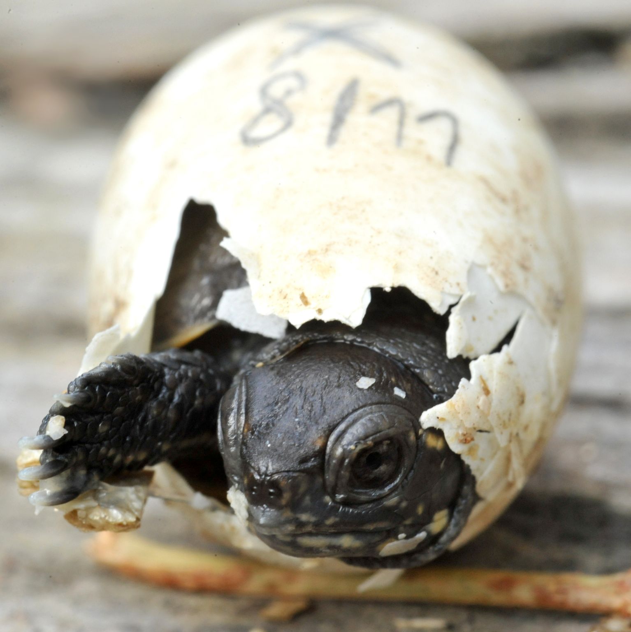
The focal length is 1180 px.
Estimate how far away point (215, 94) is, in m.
0.064
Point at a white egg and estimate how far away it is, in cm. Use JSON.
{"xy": [358, 214], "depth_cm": 5.4}
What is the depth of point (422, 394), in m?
0.053
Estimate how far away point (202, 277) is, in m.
0.060
